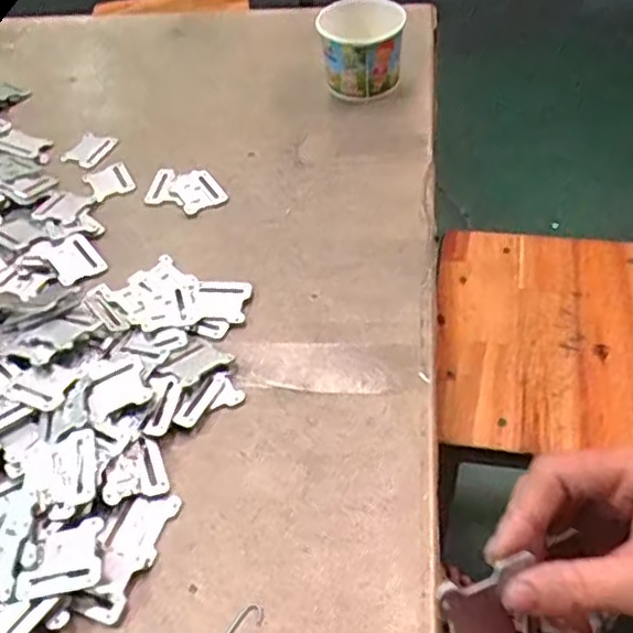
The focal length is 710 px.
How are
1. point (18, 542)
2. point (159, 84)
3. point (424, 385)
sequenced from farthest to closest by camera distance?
point (159, 84), point (424, 385), point (18, 542)

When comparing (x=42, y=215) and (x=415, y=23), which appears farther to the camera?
(x=415, y=23)

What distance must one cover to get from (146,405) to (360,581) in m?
0.193

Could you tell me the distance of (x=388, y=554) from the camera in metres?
0.449

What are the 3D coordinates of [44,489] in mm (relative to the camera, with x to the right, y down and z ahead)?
(-176, 112, 461)

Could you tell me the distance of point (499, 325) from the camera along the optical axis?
75.4 centimetres

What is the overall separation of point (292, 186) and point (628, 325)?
1.248ft

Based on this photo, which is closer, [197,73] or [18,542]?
[18,542]

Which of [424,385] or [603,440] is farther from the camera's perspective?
[603,440]

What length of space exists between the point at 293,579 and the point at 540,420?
33.7 cm

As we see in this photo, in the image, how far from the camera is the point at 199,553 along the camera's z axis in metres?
0.458

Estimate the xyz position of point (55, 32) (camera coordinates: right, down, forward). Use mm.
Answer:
(-343, -373, 928)

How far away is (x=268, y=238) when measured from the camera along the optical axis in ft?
2.083

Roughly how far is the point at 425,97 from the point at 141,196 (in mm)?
309

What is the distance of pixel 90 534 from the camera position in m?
0.448

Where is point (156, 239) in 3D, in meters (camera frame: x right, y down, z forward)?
(-0.147, -0.070, 0.650)

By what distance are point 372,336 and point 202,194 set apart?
235 millimetres

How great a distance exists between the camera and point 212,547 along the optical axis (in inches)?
18.13

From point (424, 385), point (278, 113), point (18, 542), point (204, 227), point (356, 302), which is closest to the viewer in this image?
point (18, 542)

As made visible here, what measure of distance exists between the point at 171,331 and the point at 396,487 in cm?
21.7

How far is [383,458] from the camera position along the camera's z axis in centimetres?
49.2

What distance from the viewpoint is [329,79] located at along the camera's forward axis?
749 mm

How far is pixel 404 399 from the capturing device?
518 mm
